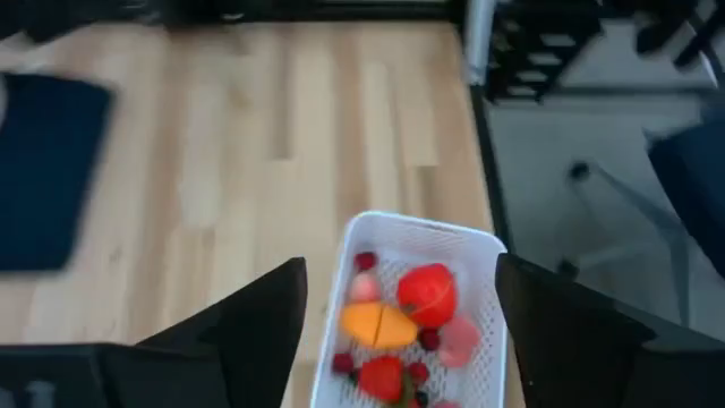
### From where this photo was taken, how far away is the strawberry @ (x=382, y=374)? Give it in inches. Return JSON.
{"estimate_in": 13.2}

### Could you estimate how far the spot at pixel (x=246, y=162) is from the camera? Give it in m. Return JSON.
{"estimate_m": 0.432}

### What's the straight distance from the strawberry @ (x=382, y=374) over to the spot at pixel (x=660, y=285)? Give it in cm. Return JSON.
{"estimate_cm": 108.4}

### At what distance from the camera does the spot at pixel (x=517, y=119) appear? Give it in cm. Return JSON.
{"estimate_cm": 121.7}

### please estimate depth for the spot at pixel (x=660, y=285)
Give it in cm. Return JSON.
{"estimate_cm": 103.4}

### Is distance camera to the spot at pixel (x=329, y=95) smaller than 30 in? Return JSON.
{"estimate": true}

